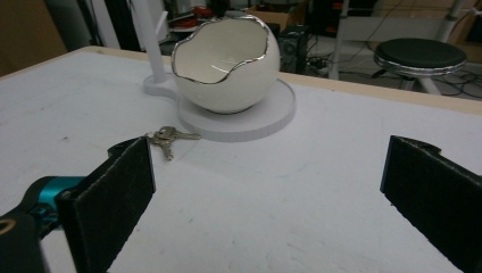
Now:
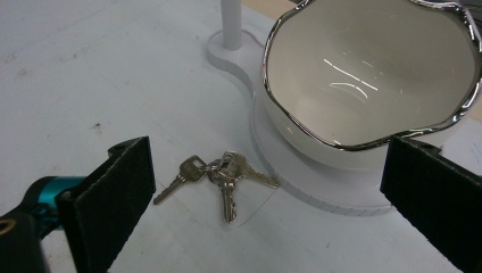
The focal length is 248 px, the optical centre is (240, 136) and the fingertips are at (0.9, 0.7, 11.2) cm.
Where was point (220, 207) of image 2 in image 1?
[162, 155]
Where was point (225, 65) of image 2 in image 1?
[157, 91]
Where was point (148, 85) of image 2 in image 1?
[103, 112]
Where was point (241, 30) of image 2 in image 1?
[165, 73]
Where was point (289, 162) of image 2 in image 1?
[203, 120]
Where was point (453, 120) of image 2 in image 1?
[262, 55]
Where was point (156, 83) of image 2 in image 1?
[109, 110]
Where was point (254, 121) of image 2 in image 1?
[179, 110]
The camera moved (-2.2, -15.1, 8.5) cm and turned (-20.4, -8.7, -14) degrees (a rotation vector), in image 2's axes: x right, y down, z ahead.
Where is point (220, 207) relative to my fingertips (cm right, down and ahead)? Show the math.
Match in image 1: (162, 155)
Lens distortion: small
Corrected for the turn = (162, 155) rotated by (20.4, 8.7, 14) degrees = (208, 51)
Parallax in y = 51 - 207 = -156 px
Pixels from centre = 51 - 136 = -85 px
Depth = (focal length × move down - pixels from centre × move ahead) / parallax = (248 × (-15.1) - (-85) × 8.5) / (-156) = (-3744.8 - (-722.5)) / (-156) = -3022.3 / (-156) = 19.4 cm
Right of the camera = (x - centre x) × depth / focal length = (220 - 240) × 19.4 / 248 = -1.6 cm
Down from the camera = (y - centre y) × depth / focal length = (207 - 136) × 19.4 / 248 = 5.6 cm
Offset = (right, down, depth) - fingertips = (-1.6, 5.6, 19.4) - (0.9, 0.7, 11.2) = (-2.5, 4.9, 8.2) cm
Between the fingers? no
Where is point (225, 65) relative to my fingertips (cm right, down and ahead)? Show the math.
Match in image 1: (157, 91)
Lens distortion: small
Corrected for the turn = (157, 91) rotated by (20.4, 8.7, 14) degrees = (214, -24)
Parallax in y = -24 - 65 = -89 px
Pixels from centre = -24 - 136 = -160 px
Depth = (focal length × move down - pixels from centre × move ahead) / parallax = (248 × (-15.1) - (-160) × 8.5) / (-89) = (-3744.8 - (-1360)) / (-89) = -2384.8 / (-89) = 26.8 cm
Right of the camera = (x - centre x) × depth / focal length = (225 - 240) × 26.8 / 248 = -1.6 cm
Down from the camera = (y - centre y) × depth / focal length = (65 - 136) × 26.8 / 248 = -7.7 cm
Offset = (right, down, depth) - fingertips = (-1.6, -7.7, 26.8) - (0.9, 0.7, 11.2) = (-2.5, -8.4, 15.6) cm
Between the fingers? no
